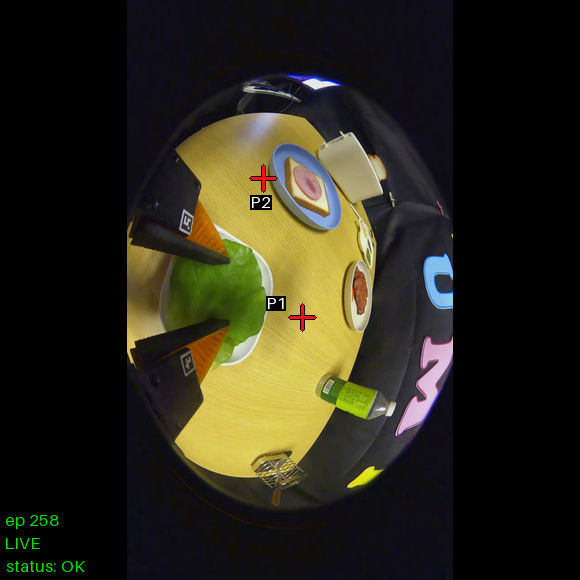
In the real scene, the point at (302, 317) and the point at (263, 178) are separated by 9.9 inches, point to point.
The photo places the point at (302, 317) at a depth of 9.6 inches.
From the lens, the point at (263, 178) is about 7.5 inches away.
